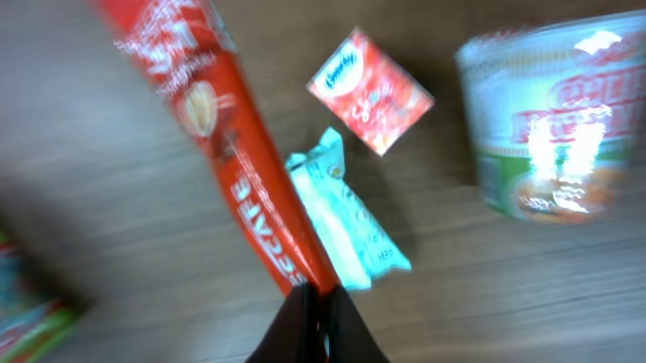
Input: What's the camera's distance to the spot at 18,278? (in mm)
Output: 300 mm.
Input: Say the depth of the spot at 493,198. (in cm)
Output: 22.5 cm.
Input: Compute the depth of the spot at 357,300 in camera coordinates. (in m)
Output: 0.290 m.
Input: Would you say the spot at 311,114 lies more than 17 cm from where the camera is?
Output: Yes.
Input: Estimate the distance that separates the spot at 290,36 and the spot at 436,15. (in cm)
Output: 11.9 cm.
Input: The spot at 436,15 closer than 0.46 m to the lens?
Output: Yes.
